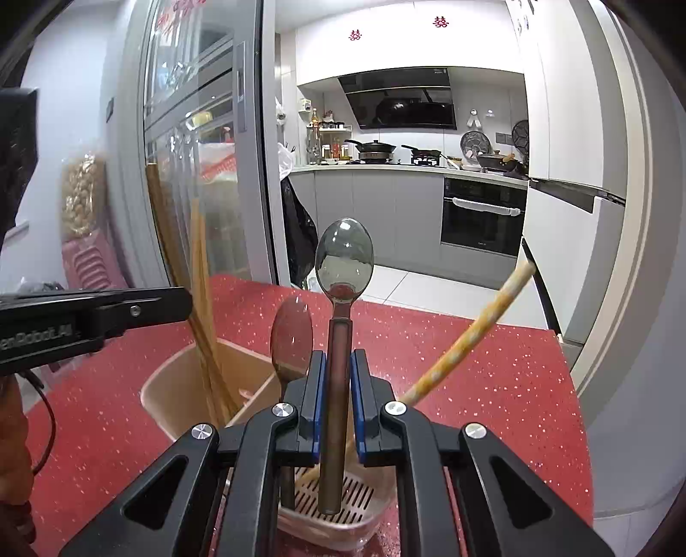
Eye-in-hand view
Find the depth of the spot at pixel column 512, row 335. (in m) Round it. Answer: 0.36
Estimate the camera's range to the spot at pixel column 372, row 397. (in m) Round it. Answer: 0.08
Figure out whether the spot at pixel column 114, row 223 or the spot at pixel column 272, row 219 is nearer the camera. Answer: spot at pixel column 272, row 219
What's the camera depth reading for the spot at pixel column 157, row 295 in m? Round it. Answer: 0.11
